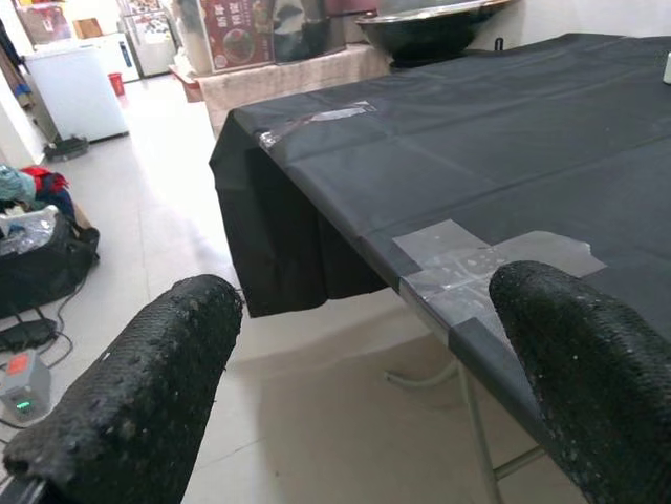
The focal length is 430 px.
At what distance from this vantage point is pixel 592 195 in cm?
34.3

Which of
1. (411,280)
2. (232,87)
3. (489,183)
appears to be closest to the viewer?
(411,280)

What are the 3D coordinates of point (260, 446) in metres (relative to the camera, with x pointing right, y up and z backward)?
(-0.184, -0.436, -0.963)

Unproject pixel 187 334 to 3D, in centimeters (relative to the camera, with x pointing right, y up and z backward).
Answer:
(-2.8, -1.4, -7.6)

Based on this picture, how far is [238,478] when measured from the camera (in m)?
0.90

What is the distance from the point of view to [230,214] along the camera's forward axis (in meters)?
0.88

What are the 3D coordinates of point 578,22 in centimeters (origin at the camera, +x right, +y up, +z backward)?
(56.8, 55.7, -101.6)

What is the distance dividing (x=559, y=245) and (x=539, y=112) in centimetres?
30.5

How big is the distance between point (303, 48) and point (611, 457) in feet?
4.63

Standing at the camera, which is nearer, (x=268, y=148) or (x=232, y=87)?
(x=268, y=148)

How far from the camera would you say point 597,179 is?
0.37m

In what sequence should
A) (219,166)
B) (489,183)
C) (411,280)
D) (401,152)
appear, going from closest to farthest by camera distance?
(411,280) → (489,183) → (401,152) → (219,166)

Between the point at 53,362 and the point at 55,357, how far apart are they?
24 millimetres

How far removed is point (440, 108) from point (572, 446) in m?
0.57

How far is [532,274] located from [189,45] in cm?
136.3

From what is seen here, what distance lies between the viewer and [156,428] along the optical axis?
0.06 m

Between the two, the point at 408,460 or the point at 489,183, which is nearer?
the point at 489,183

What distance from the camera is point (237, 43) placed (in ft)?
4.03

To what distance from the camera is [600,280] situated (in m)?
0.26

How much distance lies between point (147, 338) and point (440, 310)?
0.21 metres

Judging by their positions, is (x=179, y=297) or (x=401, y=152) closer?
(x=179, y=297)

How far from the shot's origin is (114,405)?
5.8cm

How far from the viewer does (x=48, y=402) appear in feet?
3.80
